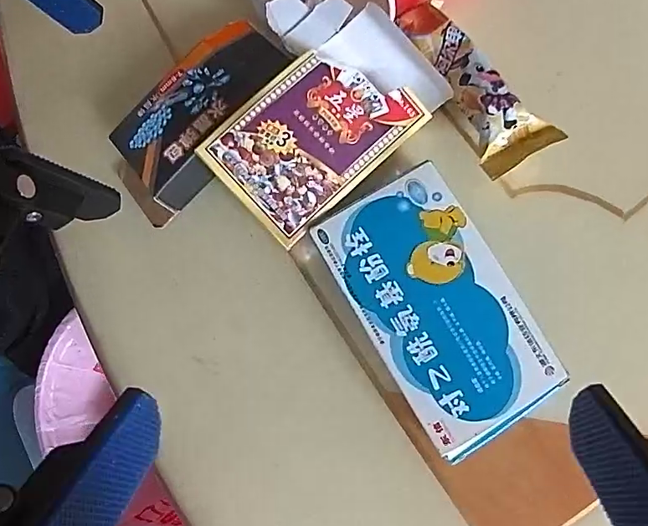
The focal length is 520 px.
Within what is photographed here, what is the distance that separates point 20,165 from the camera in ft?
0.412

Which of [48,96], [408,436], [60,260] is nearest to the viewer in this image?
[408,436]

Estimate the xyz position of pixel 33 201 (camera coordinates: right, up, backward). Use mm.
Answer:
(-83, 17, -129)

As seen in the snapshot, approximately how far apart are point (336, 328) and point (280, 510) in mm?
90

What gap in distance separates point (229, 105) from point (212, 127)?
0.013m

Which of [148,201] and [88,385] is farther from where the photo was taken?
[88,385]

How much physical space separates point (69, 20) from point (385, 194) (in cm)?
16.2

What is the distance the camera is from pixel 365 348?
0.740ft

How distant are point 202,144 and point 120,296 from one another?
0.097 metres

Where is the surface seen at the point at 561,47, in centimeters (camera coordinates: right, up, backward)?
(12.6, 11.6, -23.6)

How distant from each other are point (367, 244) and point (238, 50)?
0.117m

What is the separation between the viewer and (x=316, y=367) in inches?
8.98

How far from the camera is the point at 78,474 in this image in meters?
0.079

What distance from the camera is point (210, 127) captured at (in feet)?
0.753

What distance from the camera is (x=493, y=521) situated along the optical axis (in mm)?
198

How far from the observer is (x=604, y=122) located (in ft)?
0.734

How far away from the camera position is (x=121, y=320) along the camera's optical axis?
0.830ft

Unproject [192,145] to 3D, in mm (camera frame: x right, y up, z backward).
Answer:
(-61, 54, -230)

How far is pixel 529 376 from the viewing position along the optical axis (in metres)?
0.187

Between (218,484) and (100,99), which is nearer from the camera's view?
(218,484)

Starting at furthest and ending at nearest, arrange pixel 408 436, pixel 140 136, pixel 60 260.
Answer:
pixel 60 260
pixel 140 136
pixel 408 436

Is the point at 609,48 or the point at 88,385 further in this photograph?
the point at 88,385
